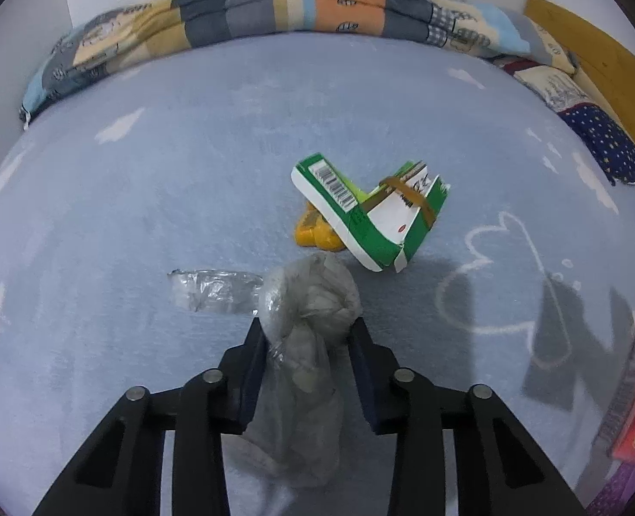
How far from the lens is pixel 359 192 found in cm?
14.8

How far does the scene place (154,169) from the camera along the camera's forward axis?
190 mm

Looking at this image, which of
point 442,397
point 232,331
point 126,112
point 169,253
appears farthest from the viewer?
point 126,112

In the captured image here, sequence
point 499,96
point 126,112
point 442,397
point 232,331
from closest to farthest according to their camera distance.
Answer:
point 442,397 → point 232,331 → point 126,112 → point 499,96

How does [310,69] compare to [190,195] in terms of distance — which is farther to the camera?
[310,69]

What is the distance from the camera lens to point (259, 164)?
0.191m

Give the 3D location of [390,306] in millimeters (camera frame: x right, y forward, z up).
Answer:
(40, 138, -26)

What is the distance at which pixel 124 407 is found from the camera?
0.183 feet

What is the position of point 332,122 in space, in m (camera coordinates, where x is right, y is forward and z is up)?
(0.015, 0.226, 0.127)

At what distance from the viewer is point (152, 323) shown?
0.412 feet

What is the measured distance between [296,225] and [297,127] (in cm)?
11.4

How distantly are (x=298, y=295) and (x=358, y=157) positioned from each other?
0.444 feet

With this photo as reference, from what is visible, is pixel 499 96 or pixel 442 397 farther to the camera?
pixel 499 96

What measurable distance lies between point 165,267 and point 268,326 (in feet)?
0.281

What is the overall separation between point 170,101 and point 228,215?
0.792ft

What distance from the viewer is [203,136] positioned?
8.39 inches

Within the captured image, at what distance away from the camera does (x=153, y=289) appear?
136mm

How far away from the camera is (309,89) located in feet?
0.873

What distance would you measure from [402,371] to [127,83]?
61.7cm

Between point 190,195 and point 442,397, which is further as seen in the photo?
point 190,195

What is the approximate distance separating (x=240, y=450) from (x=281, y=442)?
0.021 m

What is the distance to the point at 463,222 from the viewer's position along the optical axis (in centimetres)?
17.0

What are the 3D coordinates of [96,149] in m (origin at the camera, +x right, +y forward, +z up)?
(-0.265, 0.217, 0.131)
